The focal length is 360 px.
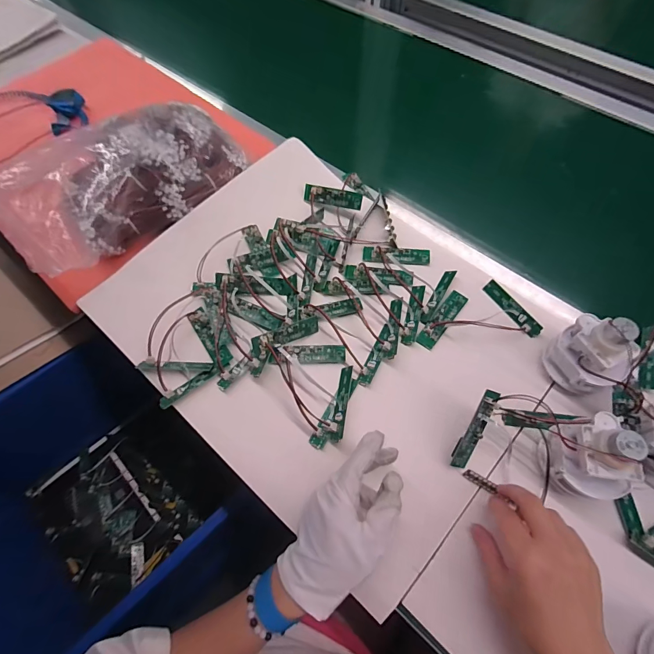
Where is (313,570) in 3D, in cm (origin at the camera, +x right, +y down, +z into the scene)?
(-1.1, 19.4, 27.1)

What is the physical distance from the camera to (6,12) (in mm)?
821

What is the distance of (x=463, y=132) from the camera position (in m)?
1.049

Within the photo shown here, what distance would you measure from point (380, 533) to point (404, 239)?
0.358m

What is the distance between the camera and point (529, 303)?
0.436m

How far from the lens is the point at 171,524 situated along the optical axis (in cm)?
71.8

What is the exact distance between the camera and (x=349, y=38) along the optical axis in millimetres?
907

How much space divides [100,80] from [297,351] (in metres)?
0.672

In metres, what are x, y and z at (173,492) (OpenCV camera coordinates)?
(-0.331, 0.361, 0.755)

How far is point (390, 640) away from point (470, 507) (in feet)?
0.950

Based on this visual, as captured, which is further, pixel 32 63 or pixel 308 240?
pixel 32 63

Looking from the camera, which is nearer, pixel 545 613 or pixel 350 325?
pixel 545 613

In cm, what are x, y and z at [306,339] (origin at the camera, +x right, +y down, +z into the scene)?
(-2.4, 1.7, 42.7)

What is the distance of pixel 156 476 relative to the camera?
30.38 inches

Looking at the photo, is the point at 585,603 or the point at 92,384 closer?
the point at 585,603

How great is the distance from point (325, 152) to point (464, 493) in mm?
1004

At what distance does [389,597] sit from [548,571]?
0.449 feet

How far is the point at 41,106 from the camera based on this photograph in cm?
62.8

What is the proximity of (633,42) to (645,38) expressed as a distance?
0.033 m

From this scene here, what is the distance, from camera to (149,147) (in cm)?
45.9

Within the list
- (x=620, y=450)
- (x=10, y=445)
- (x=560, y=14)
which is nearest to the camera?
(x=620, y=450)

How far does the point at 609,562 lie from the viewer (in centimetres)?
30.6

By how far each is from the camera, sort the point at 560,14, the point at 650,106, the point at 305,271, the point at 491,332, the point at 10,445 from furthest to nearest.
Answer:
1. the point at 560,14
2. the point at 650,106
3. the point at 10,445
4. the point at 305,271
5. the point at 491,332
